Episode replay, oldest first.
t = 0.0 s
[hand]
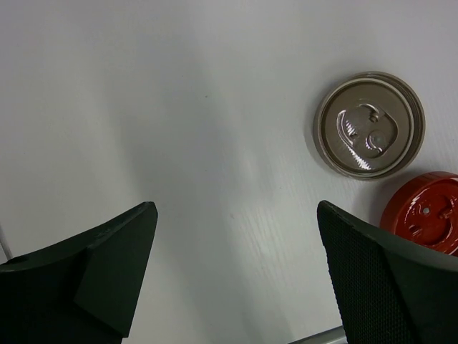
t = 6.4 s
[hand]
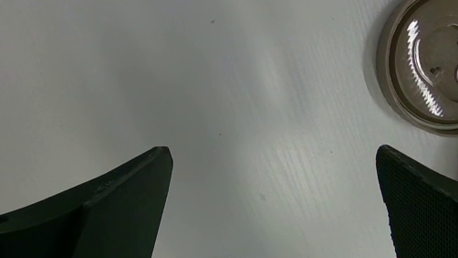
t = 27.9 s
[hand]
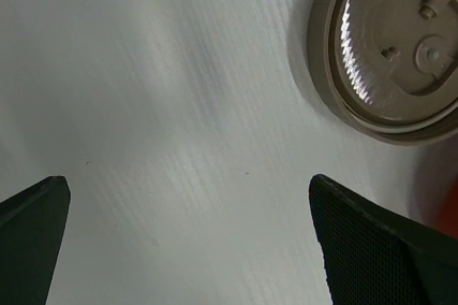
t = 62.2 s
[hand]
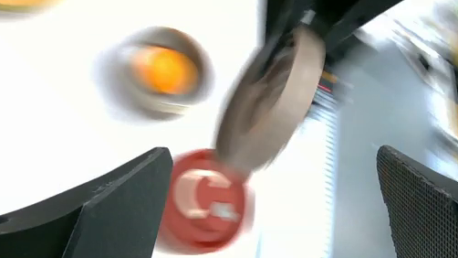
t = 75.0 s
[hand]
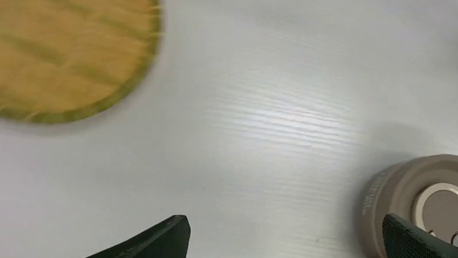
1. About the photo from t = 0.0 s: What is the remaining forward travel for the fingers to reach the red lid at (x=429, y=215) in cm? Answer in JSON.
{"result_cm": 7.6}
